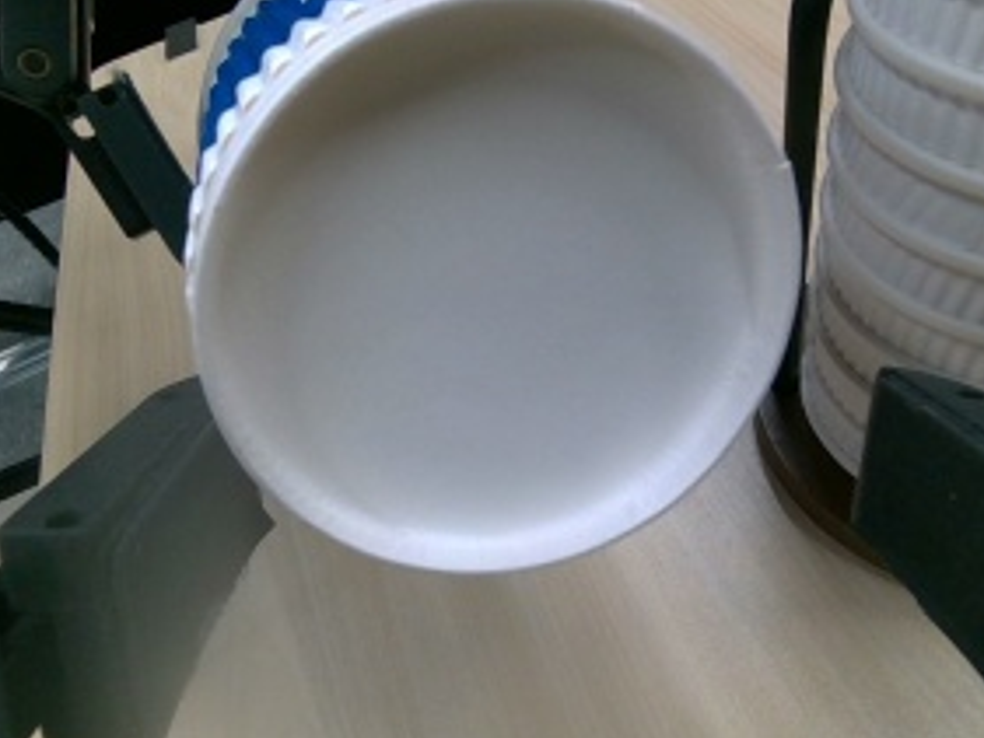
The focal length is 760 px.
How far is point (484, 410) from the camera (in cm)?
8.1
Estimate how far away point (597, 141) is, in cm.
7.1
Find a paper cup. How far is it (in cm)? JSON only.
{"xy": [495, 257], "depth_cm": 7.5}
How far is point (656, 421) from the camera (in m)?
0.08
